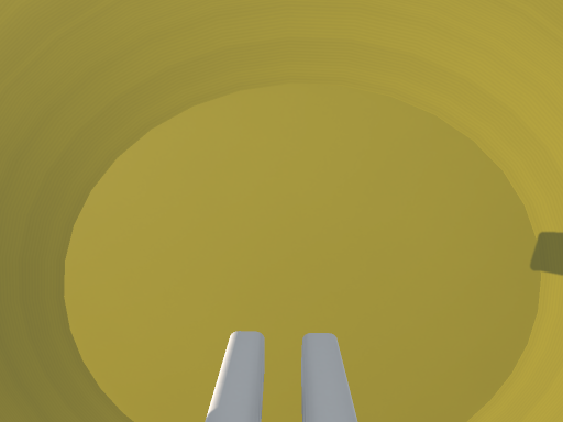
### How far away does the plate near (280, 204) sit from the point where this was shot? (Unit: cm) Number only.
12.0

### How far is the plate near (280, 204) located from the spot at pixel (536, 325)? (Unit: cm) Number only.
8.0

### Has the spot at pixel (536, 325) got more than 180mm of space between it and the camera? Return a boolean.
False

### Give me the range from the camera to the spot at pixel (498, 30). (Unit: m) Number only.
0.096

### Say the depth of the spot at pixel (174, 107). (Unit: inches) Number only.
4.3

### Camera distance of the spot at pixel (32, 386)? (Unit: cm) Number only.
13.9

